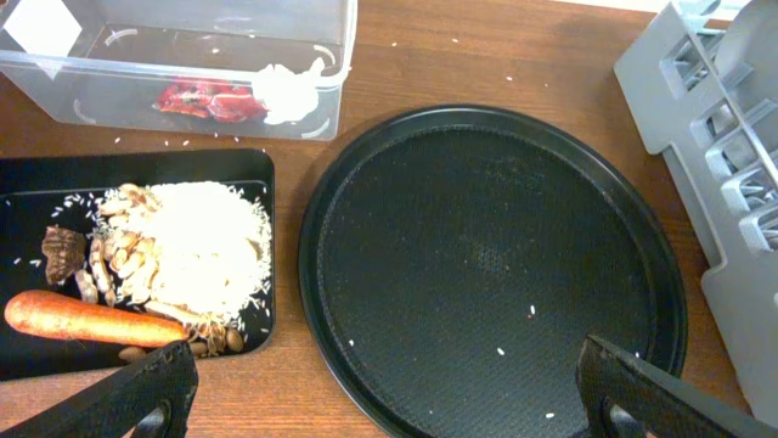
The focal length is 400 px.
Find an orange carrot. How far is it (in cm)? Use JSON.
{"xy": [91, 319], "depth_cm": 29.7}
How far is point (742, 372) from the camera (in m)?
0.355
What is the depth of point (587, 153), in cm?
43.9
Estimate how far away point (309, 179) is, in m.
0.406
